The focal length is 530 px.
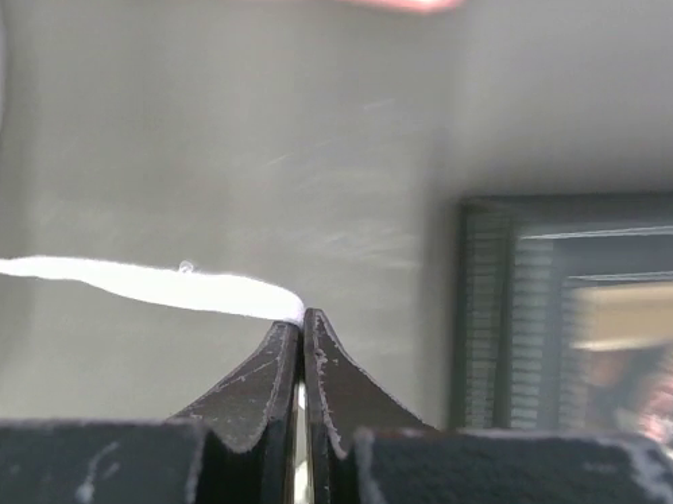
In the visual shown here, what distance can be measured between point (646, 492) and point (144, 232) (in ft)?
0.815

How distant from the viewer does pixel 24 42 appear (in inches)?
8.96

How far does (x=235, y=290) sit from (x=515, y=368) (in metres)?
0.136

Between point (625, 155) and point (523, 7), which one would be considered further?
point (625, 155)

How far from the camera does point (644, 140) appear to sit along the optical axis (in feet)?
0.916

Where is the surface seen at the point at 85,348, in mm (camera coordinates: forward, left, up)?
(260, 126, -48)

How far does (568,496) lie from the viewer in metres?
0.032

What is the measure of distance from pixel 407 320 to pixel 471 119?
0.107m

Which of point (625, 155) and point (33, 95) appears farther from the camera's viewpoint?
point (625, 155)

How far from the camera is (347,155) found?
0.259 m

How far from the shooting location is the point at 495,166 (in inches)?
10.66

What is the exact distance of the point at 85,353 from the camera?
26.1 cm

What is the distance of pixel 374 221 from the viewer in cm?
26.8

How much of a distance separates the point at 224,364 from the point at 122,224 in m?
0.087

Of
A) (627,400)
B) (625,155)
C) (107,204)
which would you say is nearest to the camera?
(627,400)

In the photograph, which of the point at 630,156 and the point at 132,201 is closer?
the point at 132,201

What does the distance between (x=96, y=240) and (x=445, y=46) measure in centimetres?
19.3

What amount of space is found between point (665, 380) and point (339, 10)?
216 mm

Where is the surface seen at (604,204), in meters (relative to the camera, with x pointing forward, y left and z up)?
(0.247, -0.124, 0.022)

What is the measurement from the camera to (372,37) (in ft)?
0.817

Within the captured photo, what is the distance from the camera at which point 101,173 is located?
0.801 feet

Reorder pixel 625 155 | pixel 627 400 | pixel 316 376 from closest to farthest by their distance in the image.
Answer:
pixel 316 376 < pixel 627 400 < pixel 625 155

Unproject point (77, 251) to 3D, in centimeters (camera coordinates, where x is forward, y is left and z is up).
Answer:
(25.0, 12.5, 0.0)
